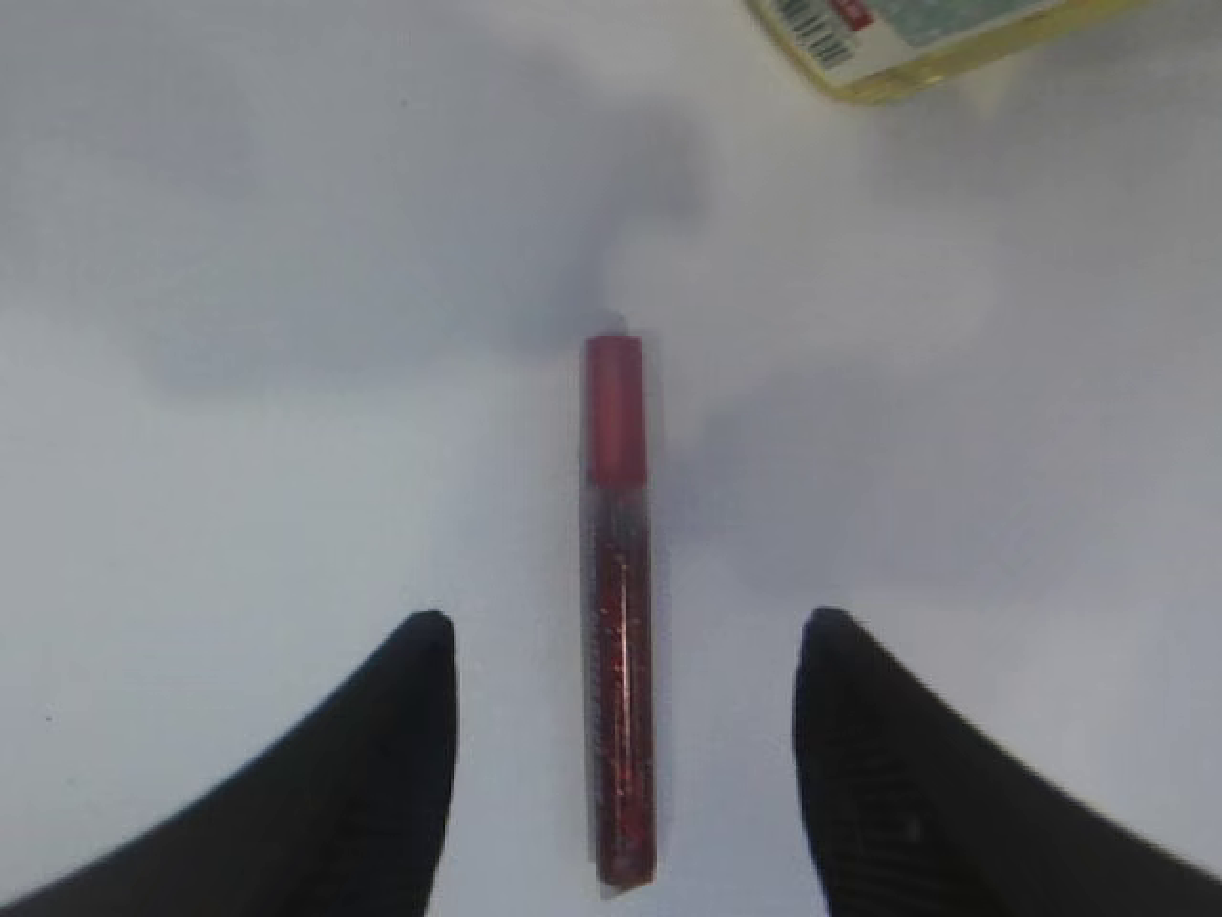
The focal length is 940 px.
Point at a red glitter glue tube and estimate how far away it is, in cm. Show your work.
Location: (615, 612)
Edge pixels: (587, 613), (652, 612)
Apparent size = √((652 − 587)² + (613 − 612)²) = 65 px
Real size ≈ 1.4 cm
Distance from the camera = focal length × real size ÷ apparent size = 940 × 1.4 ÷ 65 = 20.2 cm
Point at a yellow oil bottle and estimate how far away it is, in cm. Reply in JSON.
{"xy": [917, 29], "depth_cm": 17.8}
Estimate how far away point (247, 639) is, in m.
0.198
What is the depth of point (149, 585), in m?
0.193
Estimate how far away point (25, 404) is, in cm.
18.4
